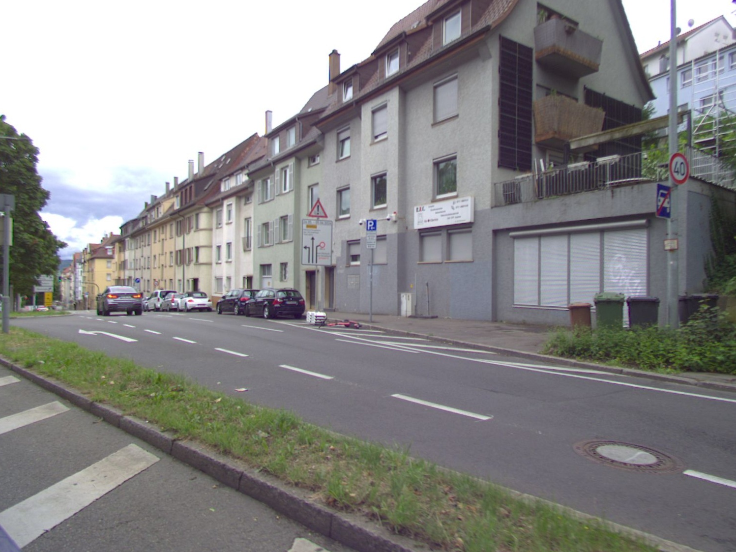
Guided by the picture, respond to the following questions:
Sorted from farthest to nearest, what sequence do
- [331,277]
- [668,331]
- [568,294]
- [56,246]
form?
[56,246] → [331,277] → [568,294] → [668,331]

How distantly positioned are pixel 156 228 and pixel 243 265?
86.1 feet

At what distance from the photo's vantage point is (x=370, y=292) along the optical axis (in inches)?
877

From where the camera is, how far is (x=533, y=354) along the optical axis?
10.3 m

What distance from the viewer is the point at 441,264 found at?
1898 cm

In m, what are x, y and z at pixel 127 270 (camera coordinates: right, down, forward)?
(-36.90, -0.89, 74.98)

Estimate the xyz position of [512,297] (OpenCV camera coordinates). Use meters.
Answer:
(4.82, 0.70, 16.42)

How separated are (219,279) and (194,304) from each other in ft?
24.5

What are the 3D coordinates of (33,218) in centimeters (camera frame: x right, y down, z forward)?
(-2120, -351, 3095)

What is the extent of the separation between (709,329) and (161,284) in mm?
56985

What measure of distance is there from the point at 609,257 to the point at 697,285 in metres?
2.20

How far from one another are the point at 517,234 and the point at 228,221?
28.8 meters

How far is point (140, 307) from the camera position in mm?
26785

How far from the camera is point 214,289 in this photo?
43.2 m

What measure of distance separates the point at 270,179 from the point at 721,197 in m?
26.0

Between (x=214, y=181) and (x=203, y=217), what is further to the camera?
(x=214, y=181)

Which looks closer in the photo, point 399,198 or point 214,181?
point 399,198

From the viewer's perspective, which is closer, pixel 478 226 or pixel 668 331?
pixel 668 331

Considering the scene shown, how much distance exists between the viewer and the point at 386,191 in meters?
21.3

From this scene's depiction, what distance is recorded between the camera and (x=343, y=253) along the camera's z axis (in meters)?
24.9

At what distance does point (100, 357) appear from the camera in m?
10.6

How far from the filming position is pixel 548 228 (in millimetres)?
15266

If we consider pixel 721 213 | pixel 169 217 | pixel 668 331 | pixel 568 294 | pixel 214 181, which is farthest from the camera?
pixel 169 217
